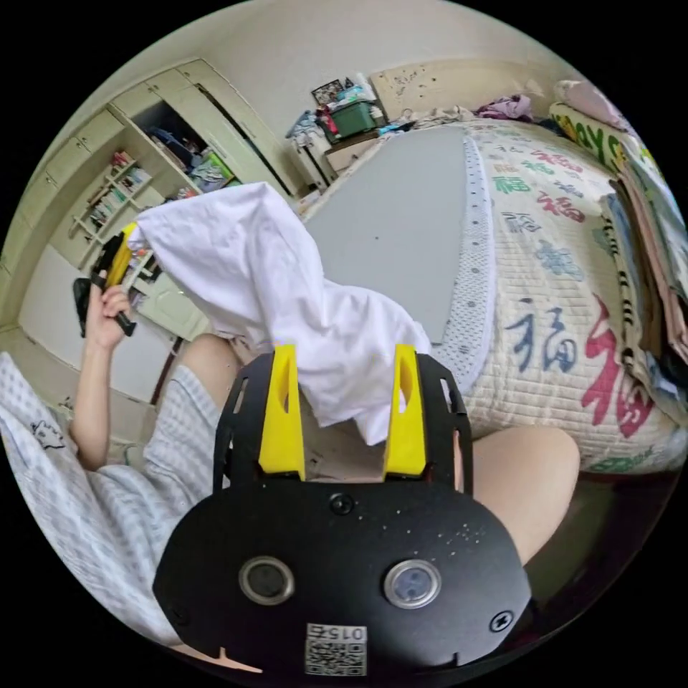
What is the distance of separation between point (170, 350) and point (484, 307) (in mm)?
3102

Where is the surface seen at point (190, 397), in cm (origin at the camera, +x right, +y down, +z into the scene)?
(-32.7, 9.8, 34.9)

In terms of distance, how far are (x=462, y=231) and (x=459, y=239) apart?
22mm

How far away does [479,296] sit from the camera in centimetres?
22.2

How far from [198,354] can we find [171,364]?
2429 millimetres

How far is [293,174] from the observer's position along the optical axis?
6.883ft

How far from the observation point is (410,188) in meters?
0.40

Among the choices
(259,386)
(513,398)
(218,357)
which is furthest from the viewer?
(218,357)

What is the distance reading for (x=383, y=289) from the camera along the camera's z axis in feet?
0.95

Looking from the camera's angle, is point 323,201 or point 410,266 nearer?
point 410,266

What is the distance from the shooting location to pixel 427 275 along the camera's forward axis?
0.27 m

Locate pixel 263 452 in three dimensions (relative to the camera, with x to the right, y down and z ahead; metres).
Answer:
(-0.029, 0.036, 0.063)

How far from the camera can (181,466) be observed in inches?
9.15

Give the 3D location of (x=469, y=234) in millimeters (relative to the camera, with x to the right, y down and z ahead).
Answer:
(207, -193, 268)

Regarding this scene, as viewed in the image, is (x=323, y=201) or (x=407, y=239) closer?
(x=407, y=239)

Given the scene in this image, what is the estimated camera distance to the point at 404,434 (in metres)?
0.07

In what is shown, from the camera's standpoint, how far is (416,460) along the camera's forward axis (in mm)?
61

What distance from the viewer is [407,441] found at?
0.07 metres

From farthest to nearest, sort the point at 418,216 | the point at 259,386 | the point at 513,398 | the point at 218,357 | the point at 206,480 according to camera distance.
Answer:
the point at 218,357 → the point at 418,216 → the point at 206,480 → the point at 513,398 → the point at 259,386

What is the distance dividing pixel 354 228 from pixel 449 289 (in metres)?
0.27

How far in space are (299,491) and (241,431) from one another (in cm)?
3.6

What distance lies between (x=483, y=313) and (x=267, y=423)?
0.25 m

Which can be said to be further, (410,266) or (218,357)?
(218,357)
